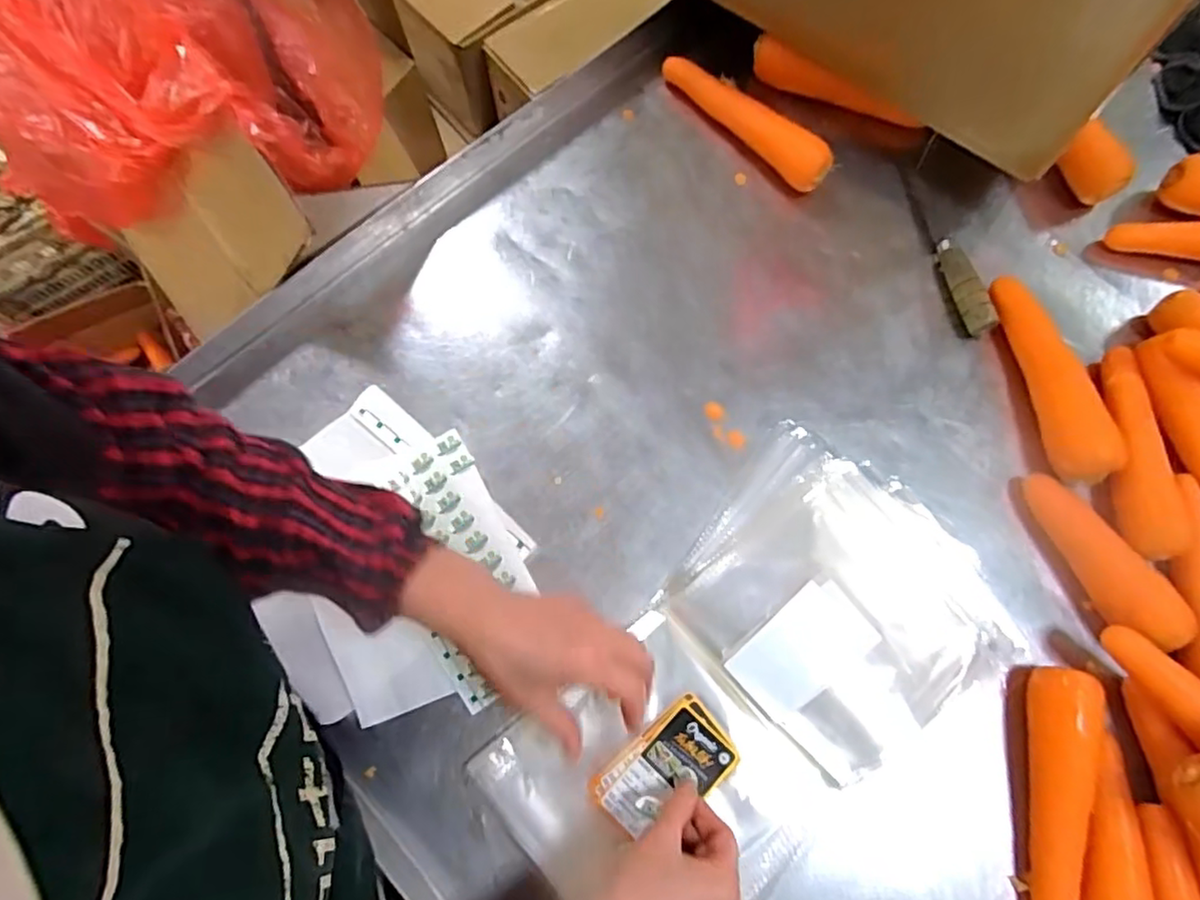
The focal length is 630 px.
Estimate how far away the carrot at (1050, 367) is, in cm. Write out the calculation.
Edges: (999, 278), (1101, 481)
Real size across the view ≈ 20.5 cm
Size in the image = √((1101 - 999)² + (481 - 278)²) = 227 px
Depth = focal length × real size / size in the image = 630 × 20.5 / 227 = 56.9 cm
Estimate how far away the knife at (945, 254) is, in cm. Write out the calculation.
Edges: (904, 164), (974, 339)
Real size across the view ≈ 18.1 cm
Size in the image = √((974 - 904)² + (339 - 164)²) = 188 px
Depth = focal length × real size / size in the image = 630 × 18.1 / 188 = 60.7 cm
